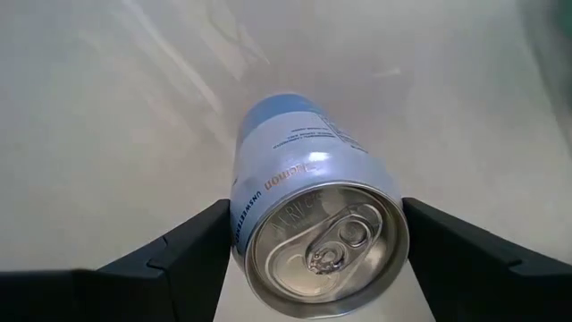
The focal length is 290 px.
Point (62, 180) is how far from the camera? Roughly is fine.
0.23 m
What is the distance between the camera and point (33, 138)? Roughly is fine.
0.22 m
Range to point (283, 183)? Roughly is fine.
0.09 m
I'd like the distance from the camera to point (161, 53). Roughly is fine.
0.21 m
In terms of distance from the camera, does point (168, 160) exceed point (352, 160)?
yep
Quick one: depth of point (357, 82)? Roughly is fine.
0.22 m
